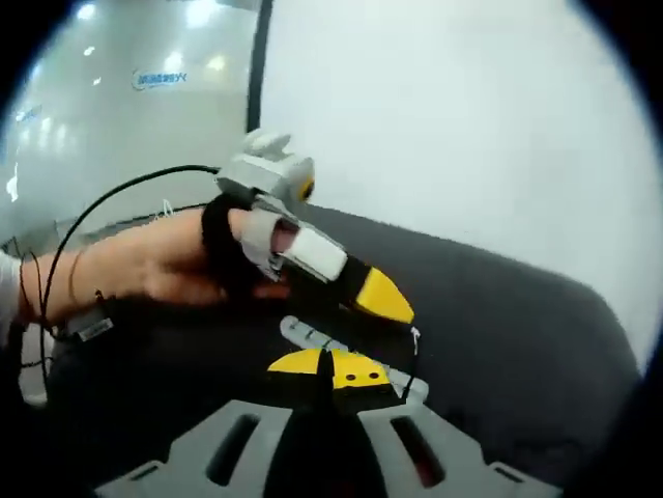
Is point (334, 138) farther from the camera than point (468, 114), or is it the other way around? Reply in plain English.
Between point (334, 138) and point (468, 114), the object deeper in the scene is point (334, 138).
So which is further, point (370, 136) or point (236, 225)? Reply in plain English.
Comparing point (370, 136) with point (236, 225), the object at greater depth is point (370, 136).
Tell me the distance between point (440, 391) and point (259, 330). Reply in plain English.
From point (440, 391) to point (259, 330) it is 6.0 inches.
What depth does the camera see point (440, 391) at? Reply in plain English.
The image puts point (440, 391) at a depth of 4.5 inches.
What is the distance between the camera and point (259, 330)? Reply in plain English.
Judging by eye, point (259, 330) is 6.8 inches from the camera.
